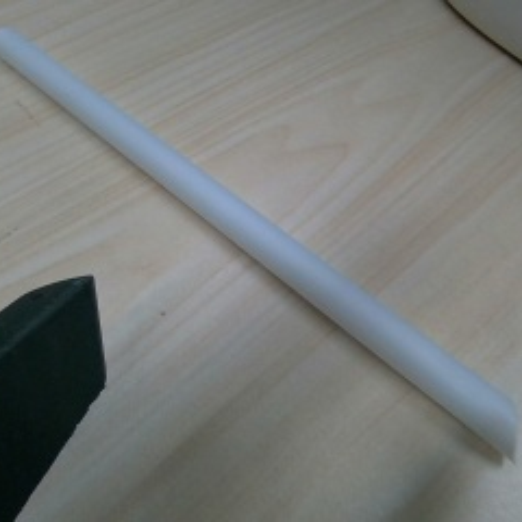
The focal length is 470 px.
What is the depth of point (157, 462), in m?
0.11
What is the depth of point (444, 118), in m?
0.18
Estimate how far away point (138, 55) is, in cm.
19.4
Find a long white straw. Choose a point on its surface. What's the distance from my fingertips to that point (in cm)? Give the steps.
Where the fingertips would meet: at (332, 288), depth ≈ 11.2 cm
Long white straw: at (405, 349), depth ≈ 12.3 cm
Ahead = object depth - fingertip depth = 12.3 - 11.2 = 1.1 cm
Right of the fingertips ≈ 2.0 cm
Down from the fingertips ≈ 1.7 cm
Straight-line distance = sqrt(ahead^2 + right^2 + down^2) = sqrt(1.1^2 + 2.0^2 + 1.7^2) = 2.8 cm
